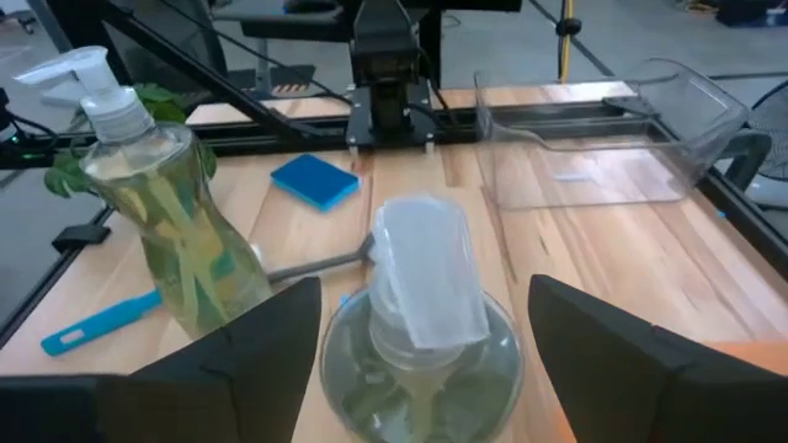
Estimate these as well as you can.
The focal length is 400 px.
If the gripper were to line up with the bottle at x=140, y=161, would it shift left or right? Left
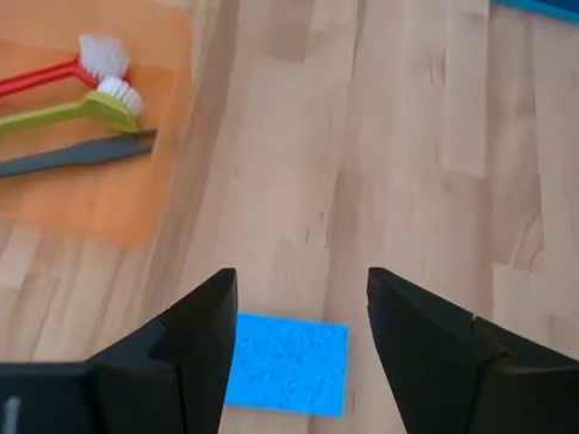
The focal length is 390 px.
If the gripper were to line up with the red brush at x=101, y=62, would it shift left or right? Left
